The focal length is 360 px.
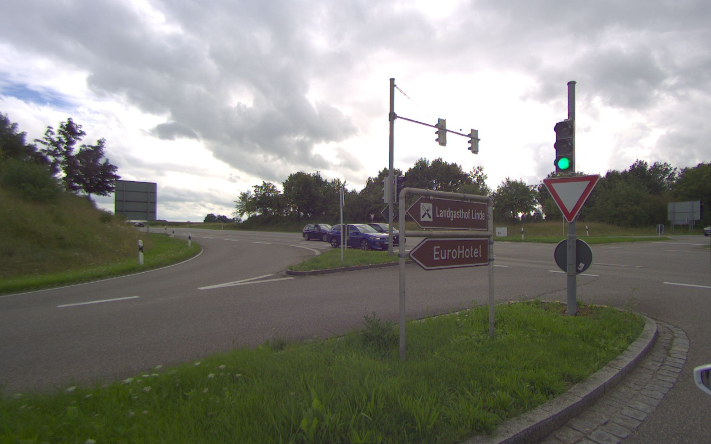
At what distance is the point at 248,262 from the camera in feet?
47.9

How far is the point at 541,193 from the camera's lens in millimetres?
6543

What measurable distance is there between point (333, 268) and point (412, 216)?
28.5 feet

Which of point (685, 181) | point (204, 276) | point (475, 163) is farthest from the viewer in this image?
point (475, 163)

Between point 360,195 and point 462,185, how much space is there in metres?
17.0

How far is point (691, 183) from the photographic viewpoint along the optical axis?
5029 centimetres

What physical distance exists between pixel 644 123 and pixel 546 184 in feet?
5.11

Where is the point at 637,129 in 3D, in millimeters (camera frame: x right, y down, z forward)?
(4258, -1395, 5559)

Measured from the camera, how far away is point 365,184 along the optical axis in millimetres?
73062

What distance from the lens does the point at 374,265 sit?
42.0ft

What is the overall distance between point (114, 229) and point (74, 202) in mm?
4989

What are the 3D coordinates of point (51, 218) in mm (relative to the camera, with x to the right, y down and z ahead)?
(-15144, -289, 18013)

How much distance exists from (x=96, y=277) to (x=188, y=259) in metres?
5.01

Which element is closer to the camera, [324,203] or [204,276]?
[204,276]

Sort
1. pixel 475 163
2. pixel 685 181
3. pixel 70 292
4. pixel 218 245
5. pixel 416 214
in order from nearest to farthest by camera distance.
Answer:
pixel 416 214, pixel 70 292, pixel 218 245, pixel 685 181, pixel 475 163

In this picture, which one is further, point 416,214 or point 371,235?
point 371,235

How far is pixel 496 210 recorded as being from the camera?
50118mm

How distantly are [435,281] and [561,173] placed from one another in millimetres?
4296

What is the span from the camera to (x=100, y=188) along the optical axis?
45216 mm

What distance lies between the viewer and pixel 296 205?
229 feet

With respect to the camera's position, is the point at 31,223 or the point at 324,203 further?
the point at 324,203

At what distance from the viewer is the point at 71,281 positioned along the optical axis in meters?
10.5

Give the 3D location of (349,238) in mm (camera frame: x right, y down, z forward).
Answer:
(-543, 792, 21636)
